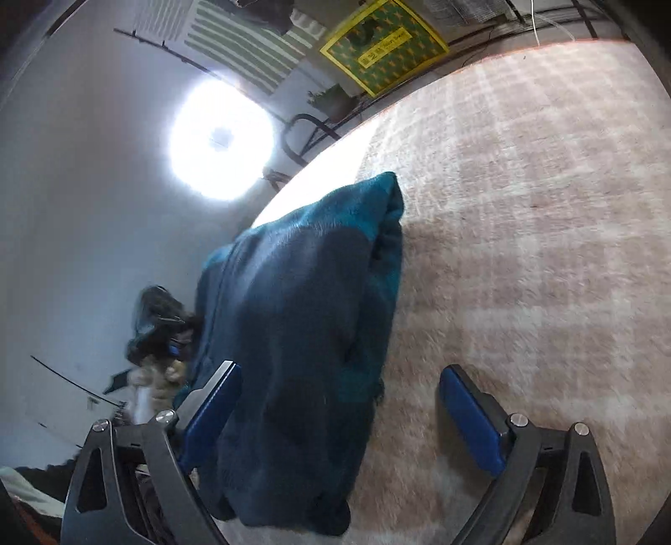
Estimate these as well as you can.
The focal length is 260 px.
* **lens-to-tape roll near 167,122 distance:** Tape roll not visible.
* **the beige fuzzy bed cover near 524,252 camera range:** 0.114m.
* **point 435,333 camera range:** 0.139m.
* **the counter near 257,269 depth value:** Not in frame.
